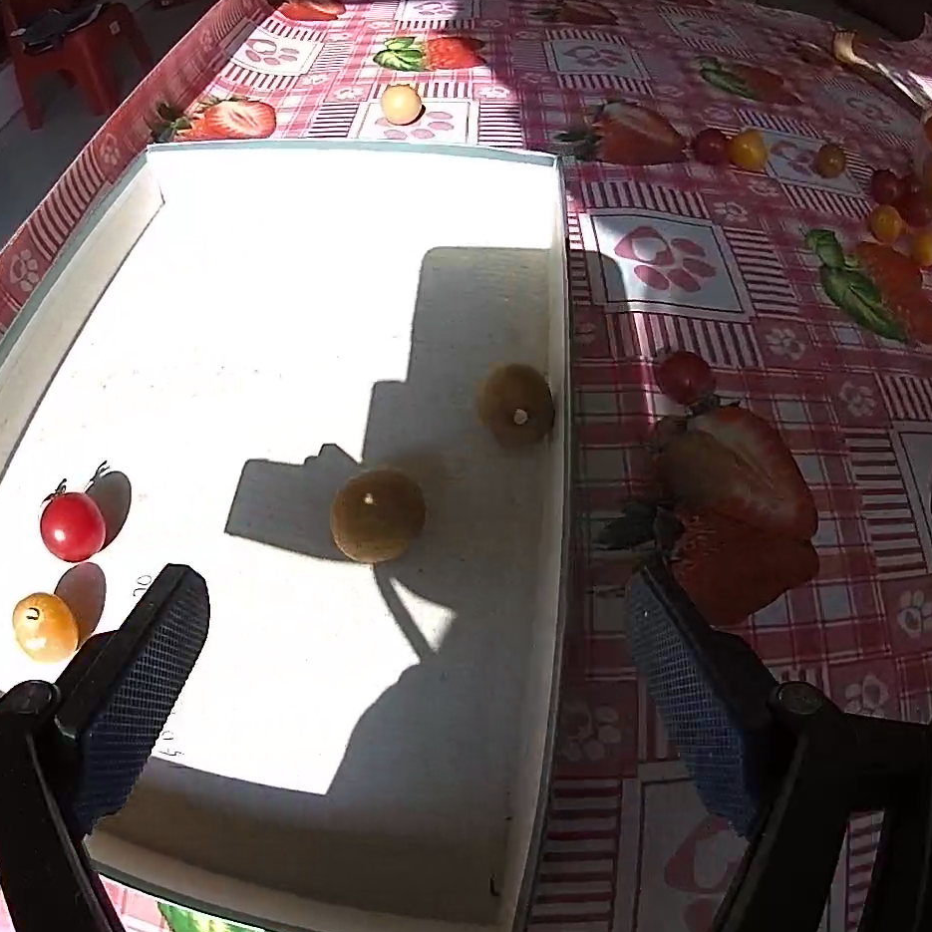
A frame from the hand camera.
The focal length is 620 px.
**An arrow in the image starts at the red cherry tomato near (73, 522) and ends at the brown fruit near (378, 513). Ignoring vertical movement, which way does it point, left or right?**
right

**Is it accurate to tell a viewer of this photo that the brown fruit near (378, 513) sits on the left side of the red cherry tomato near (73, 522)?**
no

